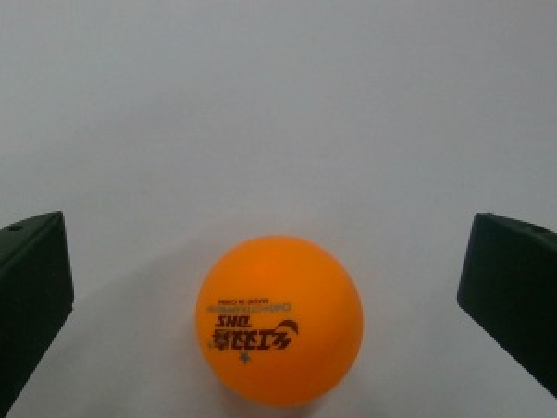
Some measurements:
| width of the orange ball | 38 mm |
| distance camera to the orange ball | 81 mm |
